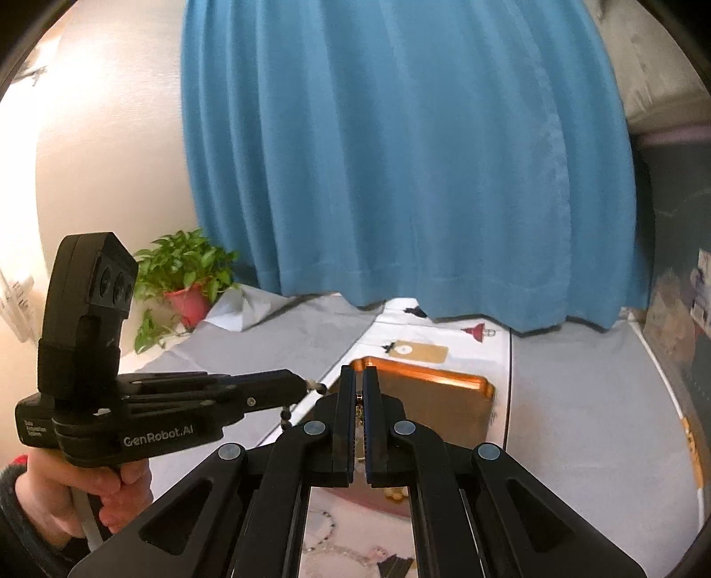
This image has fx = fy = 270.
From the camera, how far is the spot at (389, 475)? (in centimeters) about 6.4 cm
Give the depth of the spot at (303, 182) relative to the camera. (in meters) about 0.678 m
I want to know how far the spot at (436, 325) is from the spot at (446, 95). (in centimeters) about 49.7 cm
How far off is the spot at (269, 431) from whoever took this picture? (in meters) about 0.374 m
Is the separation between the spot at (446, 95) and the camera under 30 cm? no
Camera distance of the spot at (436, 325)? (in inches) about 24.0 in
